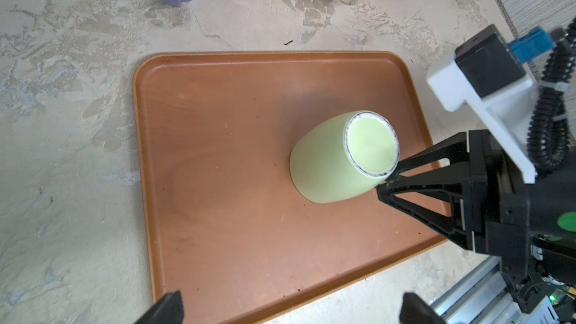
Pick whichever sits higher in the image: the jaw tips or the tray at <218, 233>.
In the image, the tray at <218, 233> appears higher than the jaw tips.
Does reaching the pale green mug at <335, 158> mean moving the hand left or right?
With the gripper as reference, the pale green mug at <335, 158> sits to the right.
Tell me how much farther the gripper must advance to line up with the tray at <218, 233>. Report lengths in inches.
Moving straight along its axis, the tool tip reaches the level of the tray at <218, 233> after 5.0 in.
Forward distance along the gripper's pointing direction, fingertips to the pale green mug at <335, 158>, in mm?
For the fingertips to be even with the pale green mug at <335, 158>, the arm must advance 130 mm.
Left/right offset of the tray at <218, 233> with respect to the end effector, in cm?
Seen from the wrist camera, the tray at <218, 233> is offset from the fingertips by 7.1 cm left.
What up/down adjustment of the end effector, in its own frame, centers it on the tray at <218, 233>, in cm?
The up/down move of the end effector in its own frame that lines it up with the tray at <218, 233> is 10.7 cm down.
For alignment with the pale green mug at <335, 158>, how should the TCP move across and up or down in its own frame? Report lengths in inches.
The alignment correction needed for the pale green mug at <335, 158> in the gripper frame is 1.6 in right and 1.1 in down.
